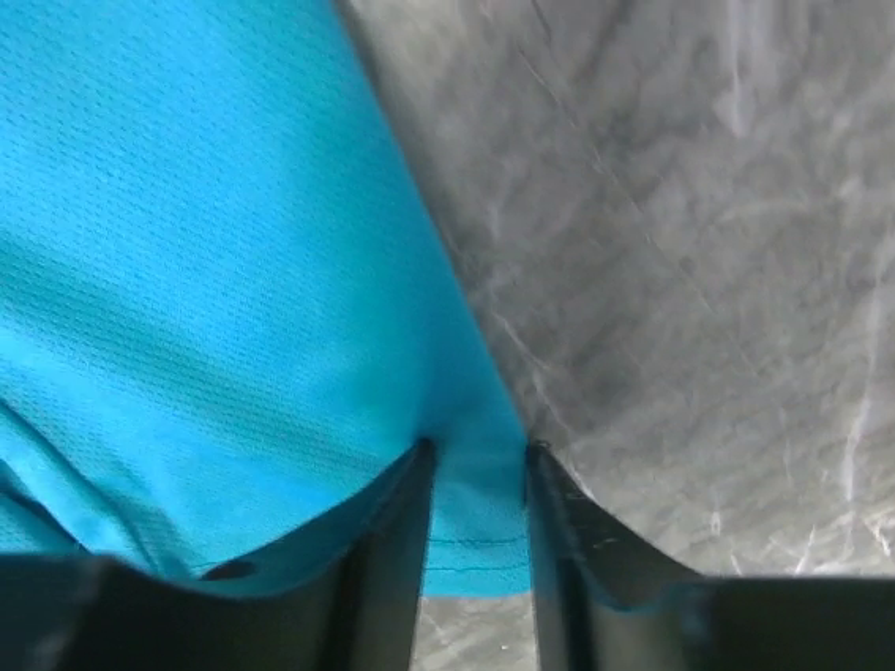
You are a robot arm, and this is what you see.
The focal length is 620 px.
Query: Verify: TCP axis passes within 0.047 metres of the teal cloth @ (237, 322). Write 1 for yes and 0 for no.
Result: 0
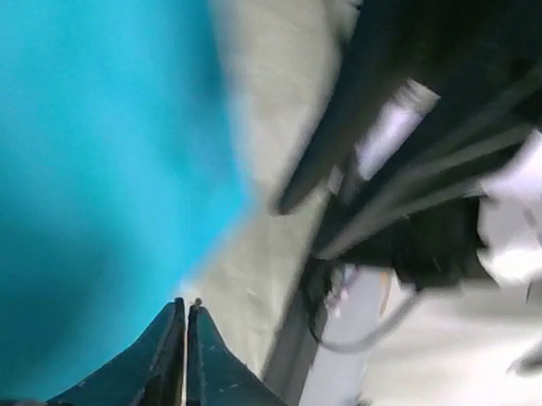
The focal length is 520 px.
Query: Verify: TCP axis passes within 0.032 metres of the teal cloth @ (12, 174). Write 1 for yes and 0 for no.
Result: 0
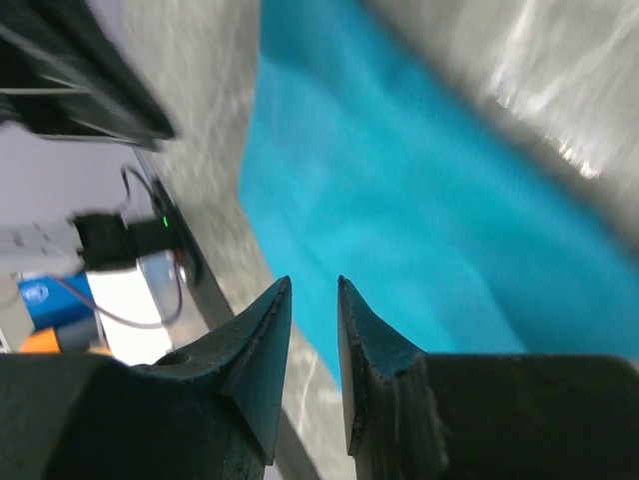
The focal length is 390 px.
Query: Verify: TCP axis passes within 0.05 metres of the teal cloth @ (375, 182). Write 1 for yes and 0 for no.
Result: 1
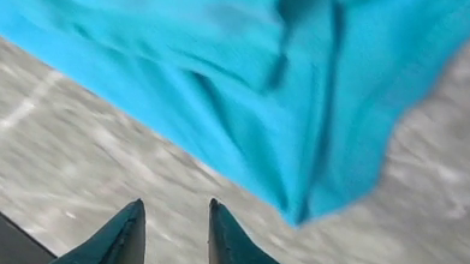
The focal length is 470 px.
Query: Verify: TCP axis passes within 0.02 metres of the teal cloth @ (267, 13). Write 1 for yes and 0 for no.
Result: 0
